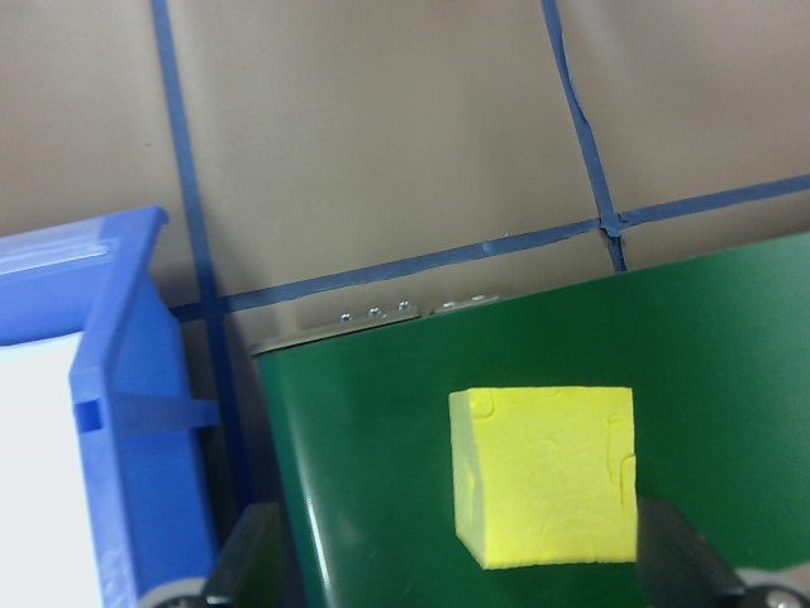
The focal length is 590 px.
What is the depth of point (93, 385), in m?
0.195
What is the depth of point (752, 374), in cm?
27.3
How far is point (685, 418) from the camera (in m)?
0.269
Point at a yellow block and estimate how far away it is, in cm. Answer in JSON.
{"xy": [544, 459], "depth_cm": 20.5}
